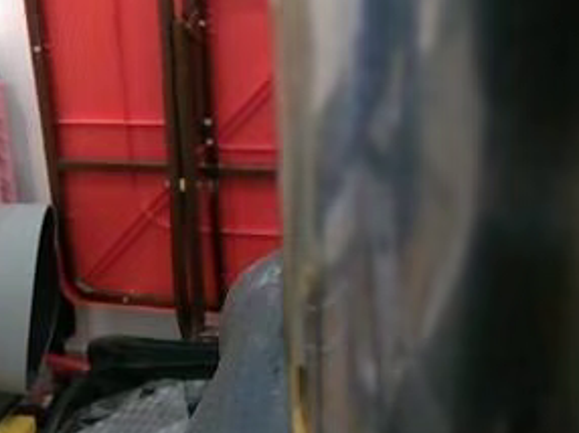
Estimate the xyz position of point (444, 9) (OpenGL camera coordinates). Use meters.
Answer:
(0.012, 0.016, -0.063)

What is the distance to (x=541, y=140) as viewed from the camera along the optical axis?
6.5 centimetres

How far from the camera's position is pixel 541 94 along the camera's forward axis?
6.4 centimetres

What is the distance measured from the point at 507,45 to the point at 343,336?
30 millimetres

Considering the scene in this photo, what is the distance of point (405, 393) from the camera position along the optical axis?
7.4cm

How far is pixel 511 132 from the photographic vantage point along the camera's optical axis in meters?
0.07

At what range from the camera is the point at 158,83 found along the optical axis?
1.13m

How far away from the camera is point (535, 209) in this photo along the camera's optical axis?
0.07 m

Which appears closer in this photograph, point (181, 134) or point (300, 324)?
point (300, 324)

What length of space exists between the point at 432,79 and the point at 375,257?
0.02 m

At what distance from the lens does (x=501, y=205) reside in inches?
2.65

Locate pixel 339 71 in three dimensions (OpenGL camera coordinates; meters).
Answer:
(0.004, 0.012, -0.069)

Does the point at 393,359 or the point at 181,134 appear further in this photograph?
the point at 181,134

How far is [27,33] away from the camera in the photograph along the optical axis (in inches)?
44.32

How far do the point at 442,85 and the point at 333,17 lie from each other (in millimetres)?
11

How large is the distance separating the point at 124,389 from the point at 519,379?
2.872 feet

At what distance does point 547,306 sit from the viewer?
69 millimetres

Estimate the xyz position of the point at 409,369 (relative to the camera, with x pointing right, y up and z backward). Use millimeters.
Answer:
(11, -13, -74)

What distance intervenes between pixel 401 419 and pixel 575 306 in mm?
19
